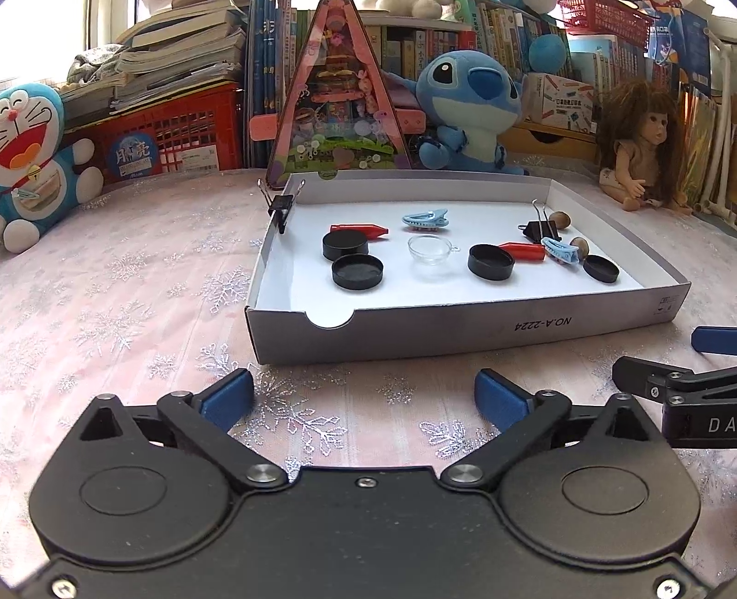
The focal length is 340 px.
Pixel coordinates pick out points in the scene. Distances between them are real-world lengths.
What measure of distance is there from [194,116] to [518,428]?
53.1 cm

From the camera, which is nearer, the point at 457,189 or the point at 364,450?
the point at 364,450

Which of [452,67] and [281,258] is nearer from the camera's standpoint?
[281,258]

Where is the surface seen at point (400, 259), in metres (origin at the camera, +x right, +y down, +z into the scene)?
(0.024, -0.022, 0.246)

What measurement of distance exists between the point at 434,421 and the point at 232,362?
0.332ft

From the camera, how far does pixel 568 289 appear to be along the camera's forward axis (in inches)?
8.61

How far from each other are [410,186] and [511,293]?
0.581 feet

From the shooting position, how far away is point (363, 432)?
5.25 inches

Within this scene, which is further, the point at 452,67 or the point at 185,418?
the point at 452,67

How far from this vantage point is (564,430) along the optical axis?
0.080m

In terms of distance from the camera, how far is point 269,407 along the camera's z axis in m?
0.142

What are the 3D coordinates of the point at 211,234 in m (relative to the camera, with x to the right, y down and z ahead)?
(-0.138, -0.050, 0.282)

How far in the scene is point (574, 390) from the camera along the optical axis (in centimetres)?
14.5

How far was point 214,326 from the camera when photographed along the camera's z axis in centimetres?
18.3

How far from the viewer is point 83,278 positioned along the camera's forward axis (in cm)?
22.6

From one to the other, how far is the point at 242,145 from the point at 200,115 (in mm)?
83

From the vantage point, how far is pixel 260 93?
1.398 ft

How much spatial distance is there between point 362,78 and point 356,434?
38.5cm

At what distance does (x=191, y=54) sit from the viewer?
34.9 cm

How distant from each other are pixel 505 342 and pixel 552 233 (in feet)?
0.539

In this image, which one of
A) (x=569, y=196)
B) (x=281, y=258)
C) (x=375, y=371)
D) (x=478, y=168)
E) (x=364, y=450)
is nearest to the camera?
(x=364, y=450)

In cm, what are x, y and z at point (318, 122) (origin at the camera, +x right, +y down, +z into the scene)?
(-5.9, -20.3, 37.8)

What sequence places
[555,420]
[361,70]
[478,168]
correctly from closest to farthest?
[555,420]
[361,70]
[478,168]
